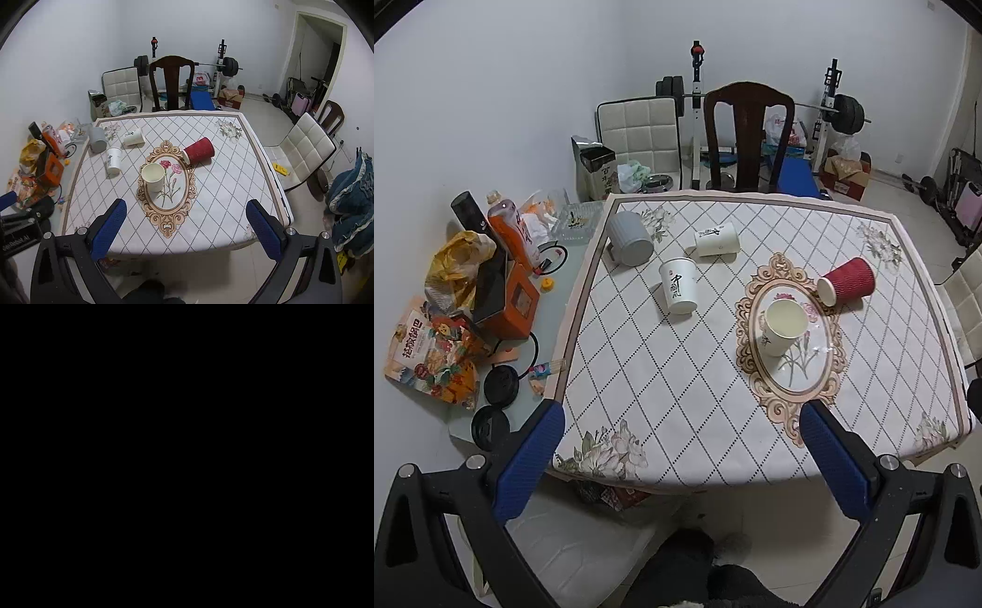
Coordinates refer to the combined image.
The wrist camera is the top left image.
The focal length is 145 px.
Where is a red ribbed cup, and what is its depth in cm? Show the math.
Pixel: (199, 150)
Edge pixels: (184, 159), (212, 144)
Size in the image = √((212 − 184)² + (159 − 144)²) = 32 px
Real size ≈ 12.4 cm
Depth = focal length × real size / size in the image = 145 × 12.4 / 32 = 56.2 cm
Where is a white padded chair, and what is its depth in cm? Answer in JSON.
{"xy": [306, 150], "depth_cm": 82.6}
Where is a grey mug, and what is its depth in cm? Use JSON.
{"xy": [96, 140], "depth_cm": 56.8}
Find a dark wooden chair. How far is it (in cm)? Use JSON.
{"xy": [171, 84], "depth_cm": 126.4}
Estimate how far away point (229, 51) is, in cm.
188.9
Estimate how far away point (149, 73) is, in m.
1.147
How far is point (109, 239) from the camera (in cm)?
8.0
